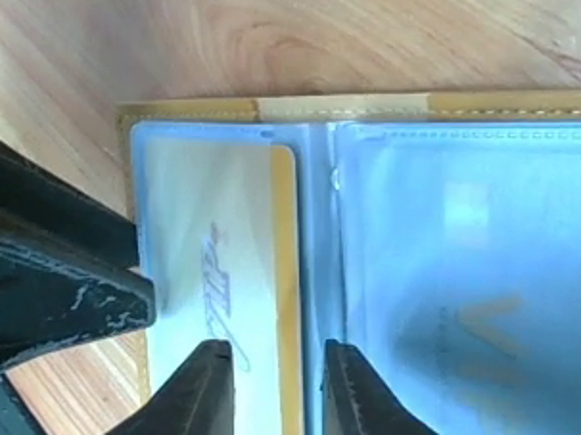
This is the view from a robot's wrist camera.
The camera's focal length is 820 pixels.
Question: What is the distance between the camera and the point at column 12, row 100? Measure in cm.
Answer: 26.5

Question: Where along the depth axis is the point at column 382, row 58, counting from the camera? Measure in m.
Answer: 0.156

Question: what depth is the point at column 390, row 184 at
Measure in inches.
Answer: 5.9

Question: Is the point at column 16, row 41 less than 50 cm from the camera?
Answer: yes

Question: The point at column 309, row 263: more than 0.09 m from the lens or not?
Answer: yes

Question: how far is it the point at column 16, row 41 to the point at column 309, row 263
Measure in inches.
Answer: 5.6

